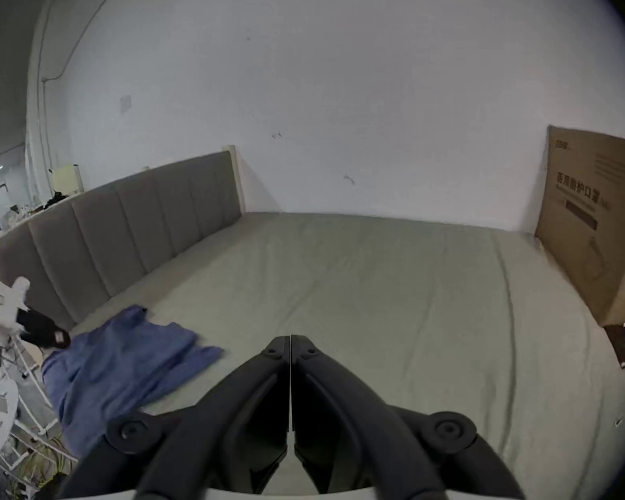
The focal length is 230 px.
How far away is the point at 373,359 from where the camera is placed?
0.363 m

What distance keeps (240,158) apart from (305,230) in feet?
1.886

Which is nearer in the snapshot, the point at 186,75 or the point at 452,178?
the point at 452,178

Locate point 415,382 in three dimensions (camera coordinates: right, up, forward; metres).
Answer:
(0.174, -0.215, 0.307)

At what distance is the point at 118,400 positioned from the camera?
249 mm

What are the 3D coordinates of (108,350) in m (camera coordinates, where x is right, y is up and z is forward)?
(-0.471, -0.244, 0.345)

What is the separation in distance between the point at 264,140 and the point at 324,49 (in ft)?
1.710

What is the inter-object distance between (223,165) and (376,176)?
2.386 ft

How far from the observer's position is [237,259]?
72.2 cm

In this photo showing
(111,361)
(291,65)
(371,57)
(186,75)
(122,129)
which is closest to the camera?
(111,361)

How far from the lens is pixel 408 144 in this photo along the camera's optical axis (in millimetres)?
805

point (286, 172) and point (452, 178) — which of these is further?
point (286, 172)

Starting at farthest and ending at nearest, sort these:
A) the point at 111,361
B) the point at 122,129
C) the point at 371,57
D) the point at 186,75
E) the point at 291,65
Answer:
1. the point at 122,129
2. the point at 186,75
3. the point at 291,65
4. the point at 371,57
5. the point at 111,361

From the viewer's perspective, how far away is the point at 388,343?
15.32 inches

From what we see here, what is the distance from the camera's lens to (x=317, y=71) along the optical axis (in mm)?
767

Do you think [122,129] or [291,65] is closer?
[291,65]

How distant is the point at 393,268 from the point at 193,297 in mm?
558

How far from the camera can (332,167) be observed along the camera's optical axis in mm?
966

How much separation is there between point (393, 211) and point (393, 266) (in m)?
0.425

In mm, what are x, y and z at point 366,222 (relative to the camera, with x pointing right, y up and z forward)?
(227, 113, 928)

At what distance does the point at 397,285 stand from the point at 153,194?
33.67 inches

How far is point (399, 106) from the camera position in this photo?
743mm

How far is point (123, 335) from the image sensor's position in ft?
1.280
